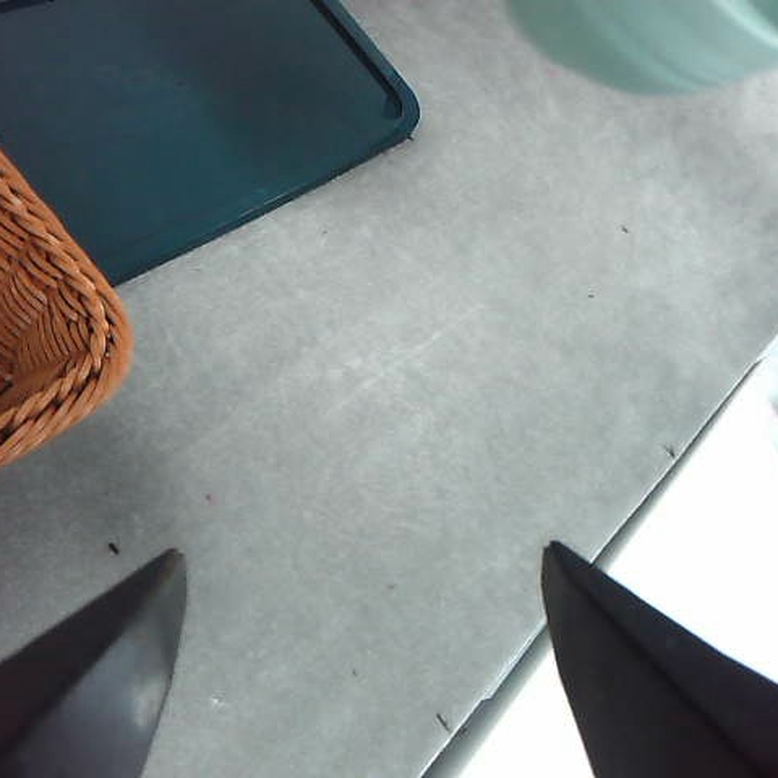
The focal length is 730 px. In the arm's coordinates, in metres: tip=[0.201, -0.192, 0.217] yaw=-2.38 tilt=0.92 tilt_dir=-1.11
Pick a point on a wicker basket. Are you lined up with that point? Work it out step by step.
Wicker basket: pixel (0, 336)
Where the gripper would land, going straight down: (189, 700)
Gap right in the picture ≈ -0.092 m
Gap up in the picture ≈ 0.127 m
Picture right, in the arm's axes = (cos(yaw), sin(yaw)) = (cos(-2.38), sin(-2.38)) = (-0.724, -0.690)
Picture up, in the arm's axes = (-sin(yaw), cos(yaw)) = (0.690, -0.724)
Move = gap right × picture right + gap up × picture up = -0.092 × (-0.724, -0.690) + 0.127 × (0.690, -0.724) = (0.154, -0.028) m
Goal = tip + move = (0.201, -0.192) + (0.154, -0.028) = (0.355, -0.220) m
Distance to move = √(0.154² + (-0.028)²) = 0.157 m
Lined up (within 0.02 m)? 0.157 ≥ 0.02, so no
